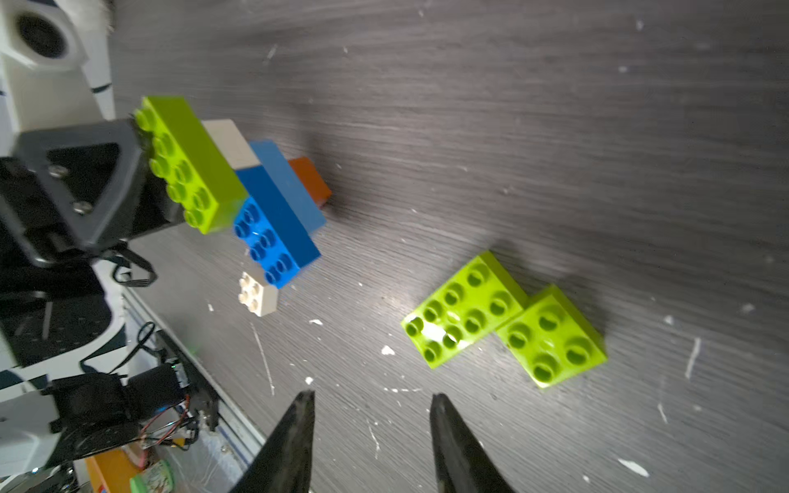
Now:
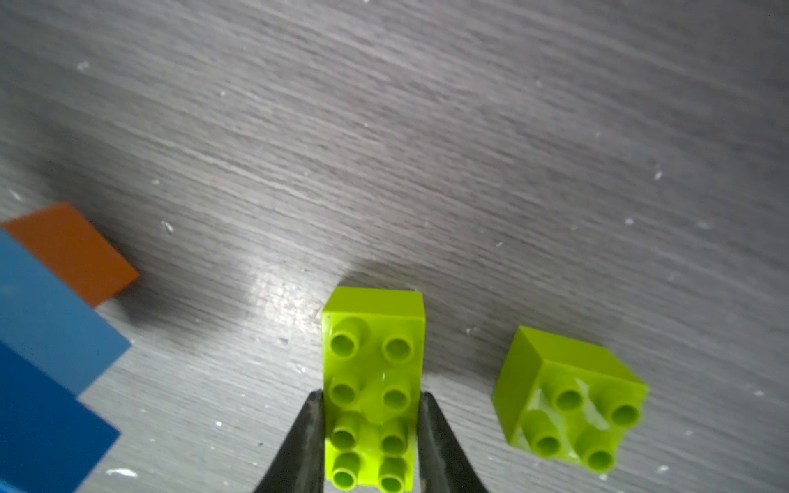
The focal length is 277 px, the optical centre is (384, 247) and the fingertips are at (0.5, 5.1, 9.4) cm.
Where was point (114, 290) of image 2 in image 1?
[322, 198]
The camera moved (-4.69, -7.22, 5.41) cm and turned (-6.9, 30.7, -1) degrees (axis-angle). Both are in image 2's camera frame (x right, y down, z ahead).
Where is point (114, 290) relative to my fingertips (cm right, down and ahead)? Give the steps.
Match in image 1: (322, 198)
Lens distortion: small
Without the rotation = (322, 198) rotated by (6.9, -30.7, 1) degrees = (117, 135)
Parallax in y = 135 - 290 = -155 px
Pixels from centre = 135 - 247 = -112 px
Depth = (focal length × move down - pixels from centre × move ahead) / parallax = (277 × (-7.22) - (-112) × 5.41) / (-155) = (-1999.94 - (-605.92)) / (-155) = -1394.02 / (-155) = 9.0 cm
Right of the camera = (x - centre x) × depth / focal length = (114 - 384) × 9.0 / 277 = -8.8 cm
Down from the camera = (y - centre y) × depth / focal length = (290 - 247) × 9.0 / 277 = 1.4 cm
Offset = (right, down, depth) - fingertips = (-8.8, 1.4, 9.0) - (0.5, 5.1, 9.4) = (-9.3, -3.7, -0.4) cm
If I closed now, would that point be between the fingertips? no
